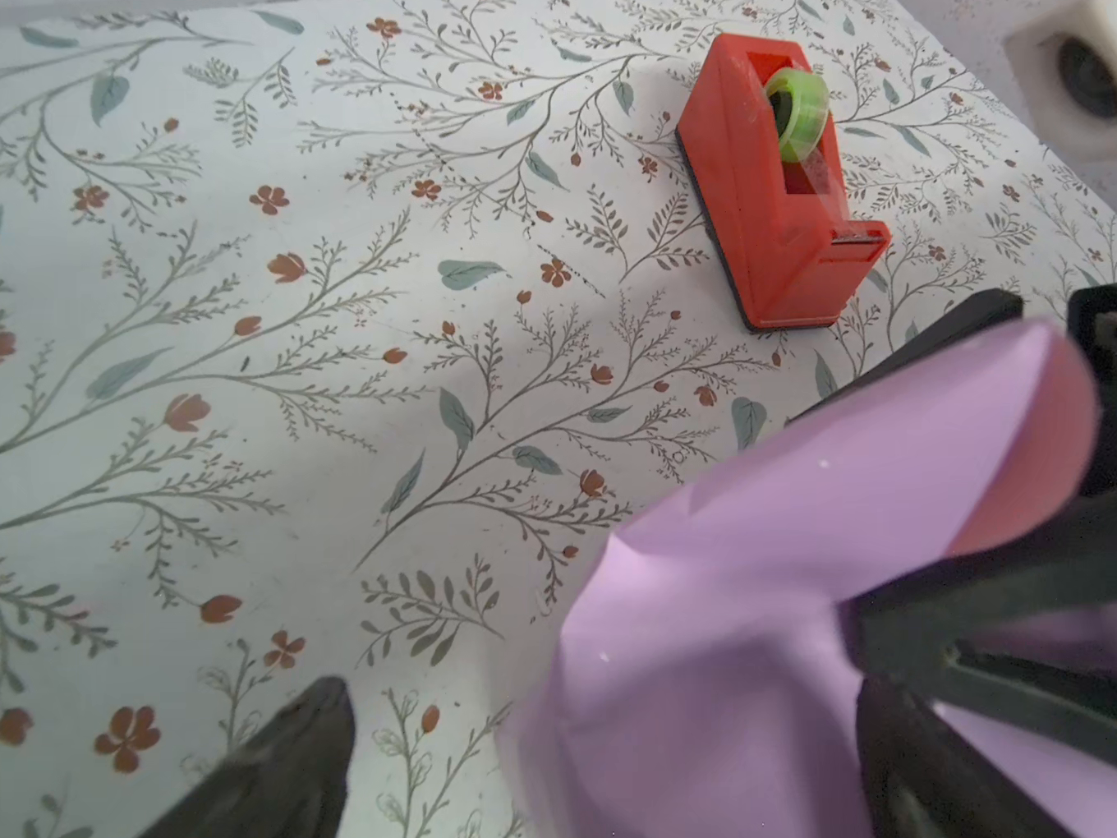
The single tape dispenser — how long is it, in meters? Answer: 0.164 metres or so.
